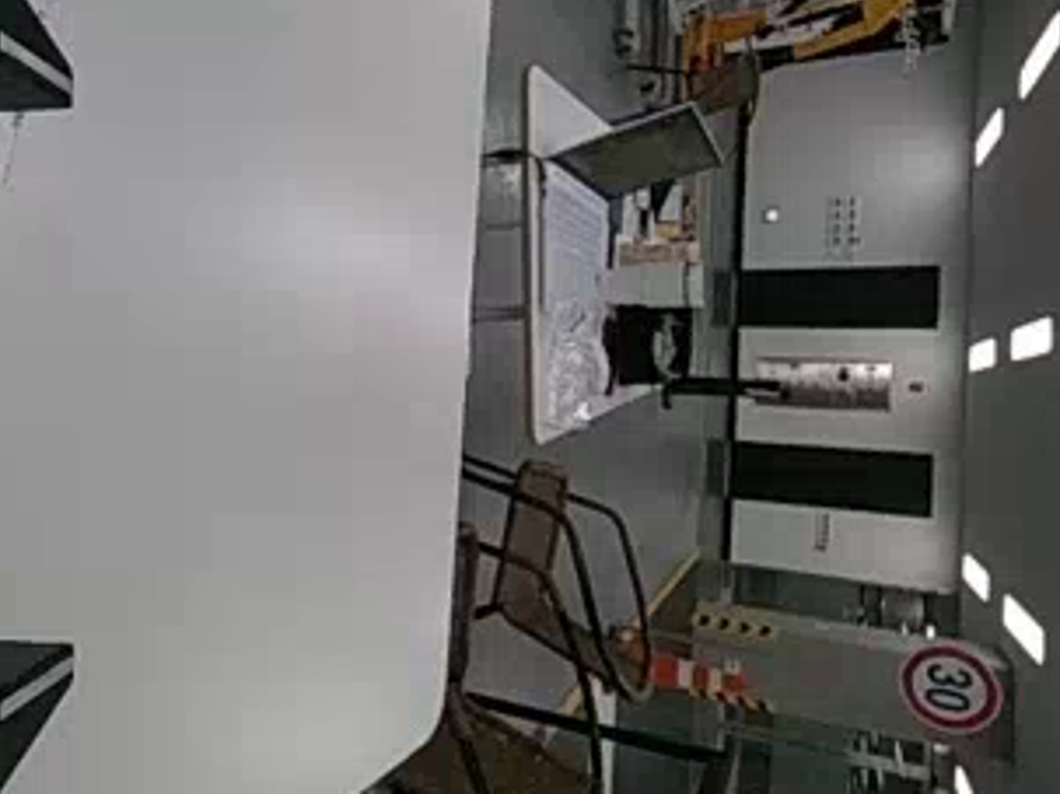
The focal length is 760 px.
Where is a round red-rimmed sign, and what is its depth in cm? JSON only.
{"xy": [949, 683], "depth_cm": 396.6}
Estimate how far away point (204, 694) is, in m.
0.439
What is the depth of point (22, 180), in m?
0.327
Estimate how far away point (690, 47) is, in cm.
593.7
